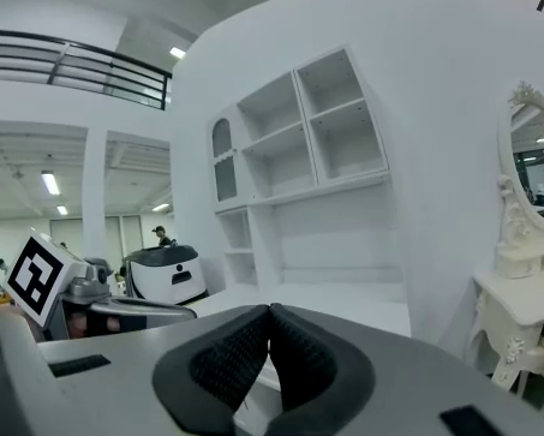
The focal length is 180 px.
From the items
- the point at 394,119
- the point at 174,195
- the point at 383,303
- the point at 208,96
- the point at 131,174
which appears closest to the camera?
the point at 383,303

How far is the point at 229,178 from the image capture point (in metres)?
1.09

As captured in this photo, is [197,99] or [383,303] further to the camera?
[197,99]

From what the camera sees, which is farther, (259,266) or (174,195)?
(174,195)

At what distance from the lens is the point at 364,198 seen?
90.1 cm

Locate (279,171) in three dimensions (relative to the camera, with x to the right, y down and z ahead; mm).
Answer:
(49, -312, 1178)

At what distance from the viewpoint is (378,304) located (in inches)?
25.69

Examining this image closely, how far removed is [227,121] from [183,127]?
1.29m

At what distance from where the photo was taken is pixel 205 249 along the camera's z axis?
174.6 cm

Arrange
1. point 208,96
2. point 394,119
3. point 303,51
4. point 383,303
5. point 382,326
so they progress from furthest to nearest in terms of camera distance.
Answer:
point 208,96 → point 303,51 → point 394,119 → point 383,303 → point 382,326

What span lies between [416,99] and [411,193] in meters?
0.50

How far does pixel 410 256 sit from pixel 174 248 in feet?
5.18

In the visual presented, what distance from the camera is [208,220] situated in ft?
5.59

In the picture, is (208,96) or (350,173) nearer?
(350,173)

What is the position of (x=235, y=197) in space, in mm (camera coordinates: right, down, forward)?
(-213, -121, 1050)

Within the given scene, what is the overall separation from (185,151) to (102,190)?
101.2 centimetres

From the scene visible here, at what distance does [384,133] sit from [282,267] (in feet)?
3.29

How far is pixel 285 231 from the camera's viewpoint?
1.18 meters

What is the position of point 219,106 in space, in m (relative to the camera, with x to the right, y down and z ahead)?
(-0.503, -1.074, 1.530)

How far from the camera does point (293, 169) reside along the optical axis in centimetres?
111.9

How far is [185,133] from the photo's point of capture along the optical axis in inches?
75.66

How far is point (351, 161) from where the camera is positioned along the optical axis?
2.994ft

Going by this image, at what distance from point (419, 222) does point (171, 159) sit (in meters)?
2.63
